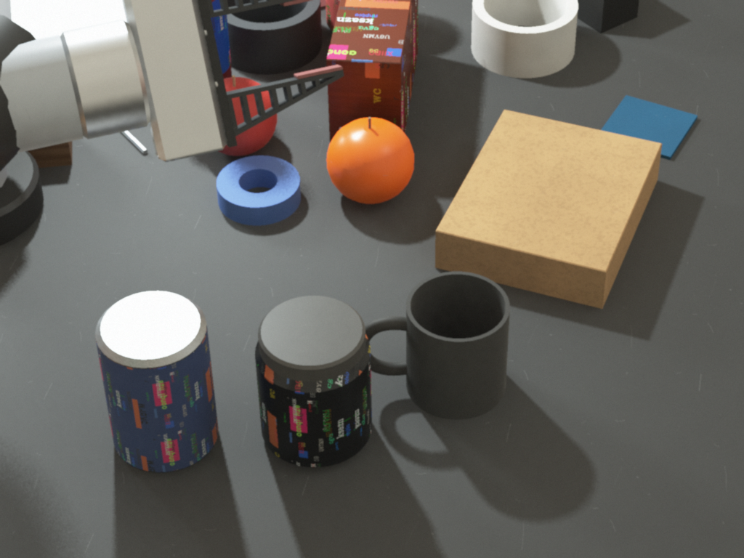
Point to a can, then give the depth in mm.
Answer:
(158,381), 1090 mm

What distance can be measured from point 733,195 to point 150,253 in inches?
18.86

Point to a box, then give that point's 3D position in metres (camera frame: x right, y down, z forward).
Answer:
[549,208], at (0.139, -0.055, 1.302)

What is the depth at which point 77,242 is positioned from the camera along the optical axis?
4.396ft

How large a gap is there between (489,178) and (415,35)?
216mm

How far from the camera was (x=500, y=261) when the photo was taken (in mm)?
1279

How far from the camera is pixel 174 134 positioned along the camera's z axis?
108.4 centimetres

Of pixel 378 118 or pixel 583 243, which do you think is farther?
pixel 378 118

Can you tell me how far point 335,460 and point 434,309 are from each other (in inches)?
5.45

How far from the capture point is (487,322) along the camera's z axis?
1.21 metres

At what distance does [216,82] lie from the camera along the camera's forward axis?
108.4cm

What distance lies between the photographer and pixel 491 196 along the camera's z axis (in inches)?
51.73

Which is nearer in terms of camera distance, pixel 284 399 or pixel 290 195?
pixel 284 399

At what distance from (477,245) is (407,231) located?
8.6cm

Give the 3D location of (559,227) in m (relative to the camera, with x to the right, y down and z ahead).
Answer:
(0.145, -0.040, 1.284)

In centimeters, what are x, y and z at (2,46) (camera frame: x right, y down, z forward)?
(-23.2, -14.6, 104.7)

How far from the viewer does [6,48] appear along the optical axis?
104.7 cm

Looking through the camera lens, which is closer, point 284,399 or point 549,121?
point 284,399

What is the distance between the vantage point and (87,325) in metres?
1.27
